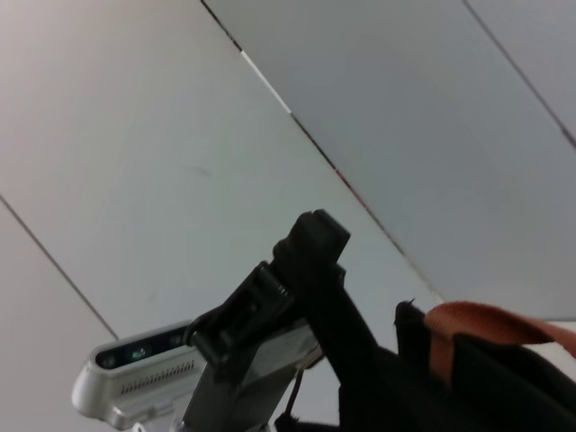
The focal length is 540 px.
1. depth of the spot at (107, 318)
Give it in millimetres.
About 749 mm.
2. Verify: the spot at (367, 269) has smaller depth from the camera than the spot at (531, 237).
Nope.
3. Tell me the distance from the viewpoint to the spot at (82, 74). Give it in millimetres.
About 781 mm.
4. What's the range from the camera to the spot at (256, 167)? Give it in millimetres.
About 823 mm.
5. I want to know how far the spot at (48, 269) is from the camera. Give it in millimetres.
About 740 mm.
6. Where along the depth axis is the spot at (87, 223), counting from the camera? Give it in millimetres.
About 758 mm.
